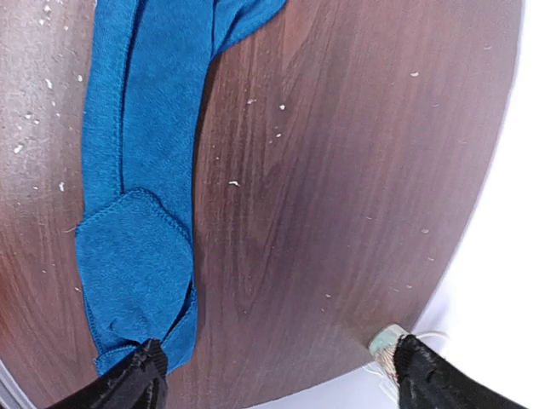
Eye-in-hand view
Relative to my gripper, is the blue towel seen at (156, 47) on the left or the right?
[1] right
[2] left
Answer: [2]
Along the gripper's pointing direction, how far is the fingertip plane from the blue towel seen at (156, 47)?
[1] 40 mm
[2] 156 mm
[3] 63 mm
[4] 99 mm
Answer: [4]
